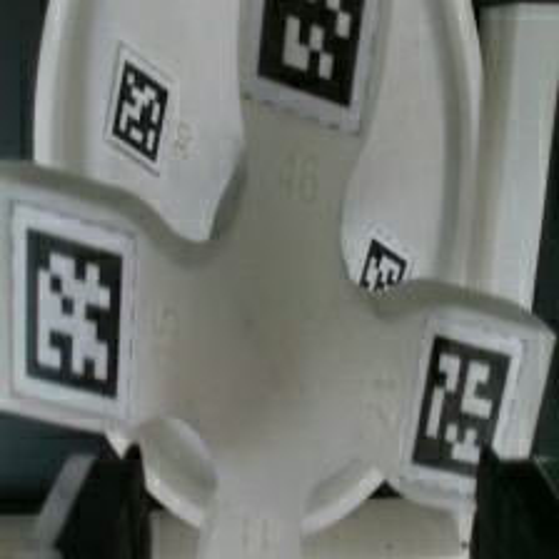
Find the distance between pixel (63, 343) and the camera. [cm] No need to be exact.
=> 9 cm
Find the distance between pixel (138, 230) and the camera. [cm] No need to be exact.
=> 9 cm
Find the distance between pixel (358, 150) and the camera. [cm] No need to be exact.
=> 9 cm
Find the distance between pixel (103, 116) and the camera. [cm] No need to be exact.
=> 18 cm
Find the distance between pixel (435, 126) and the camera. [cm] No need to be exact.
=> 19 cm
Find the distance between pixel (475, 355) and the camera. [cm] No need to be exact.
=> 10 cm
